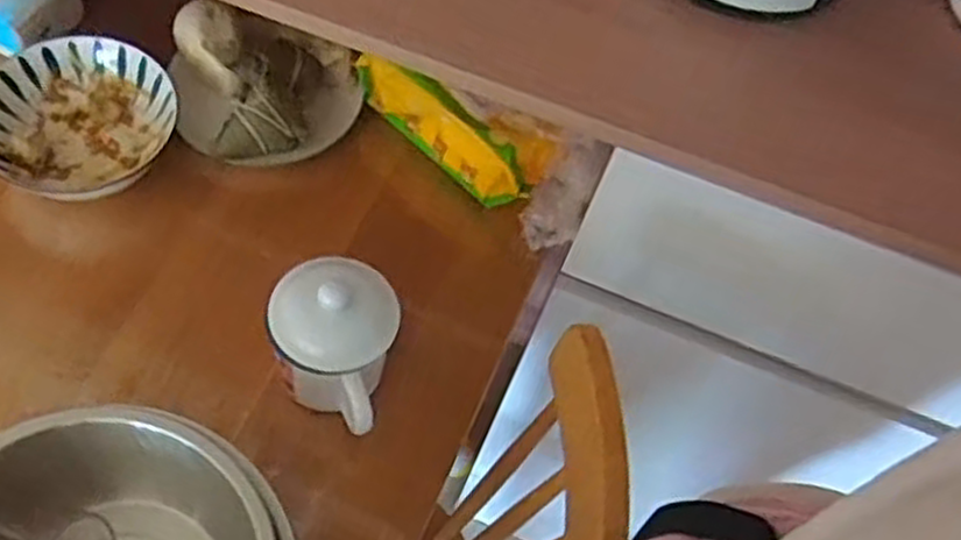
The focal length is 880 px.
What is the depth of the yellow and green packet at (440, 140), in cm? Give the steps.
Opposite edges: (360, 56), (521, 199)
Actual span ≈ 19.0 cm
Span in the image = √((521 − 360)² + (199 − 56)²) = 215 px
Distance = focal length × actual span ÷ span in the image = 880 × 19.0 ÷ 215 = 77.8 cm
